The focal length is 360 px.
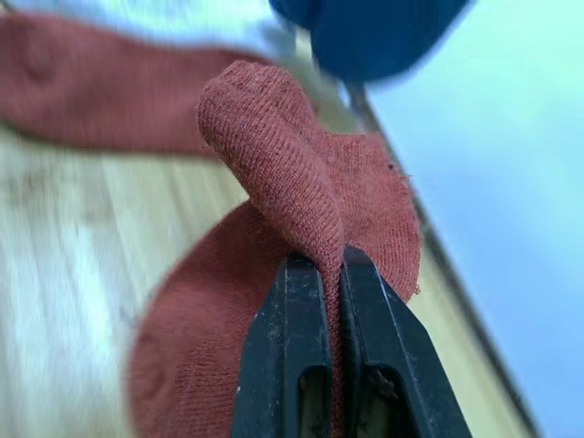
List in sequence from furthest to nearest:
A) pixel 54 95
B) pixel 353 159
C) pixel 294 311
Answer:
pixel 54 95
pixel 353 159
pixel 294 311

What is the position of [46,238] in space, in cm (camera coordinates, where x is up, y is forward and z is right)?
(-1.2, 18.0, -12.5)

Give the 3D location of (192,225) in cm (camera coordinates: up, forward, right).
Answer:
(-0.6, 21.7, -5.9)

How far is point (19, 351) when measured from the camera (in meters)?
0.15

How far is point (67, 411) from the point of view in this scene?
0.474 ft

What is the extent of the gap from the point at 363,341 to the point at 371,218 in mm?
62

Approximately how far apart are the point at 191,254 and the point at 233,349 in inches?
1.75

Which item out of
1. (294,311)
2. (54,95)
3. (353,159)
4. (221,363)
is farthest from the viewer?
(54,95)

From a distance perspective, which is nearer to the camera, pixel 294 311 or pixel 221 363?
pixel 294 311

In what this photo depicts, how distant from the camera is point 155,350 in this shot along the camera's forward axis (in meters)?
0.11

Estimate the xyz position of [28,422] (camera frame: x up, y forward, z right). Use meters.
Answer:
(-0.082, 0.139, -0.103)

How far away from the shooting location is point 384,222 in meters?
0.12

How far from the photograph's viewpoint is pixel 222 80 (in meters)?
0.09

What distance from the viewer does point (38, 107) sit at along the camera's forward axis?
0.19 meters

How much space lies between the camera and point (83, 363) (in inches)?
6.15

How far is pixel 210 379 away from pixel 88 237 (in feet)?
0.44

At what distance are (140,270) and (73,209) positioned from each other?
0.162 feet

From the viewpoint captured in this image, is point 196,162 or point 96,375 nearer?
point 96,375

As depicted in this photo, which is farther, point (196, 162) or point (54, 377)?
point (196, 162)

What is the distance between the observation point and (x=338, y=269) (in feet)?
0.26

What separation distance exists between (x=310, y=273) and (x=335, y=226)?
0.01m

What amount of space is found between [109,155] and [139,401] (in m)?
0.15

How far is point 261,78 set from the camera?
94mm
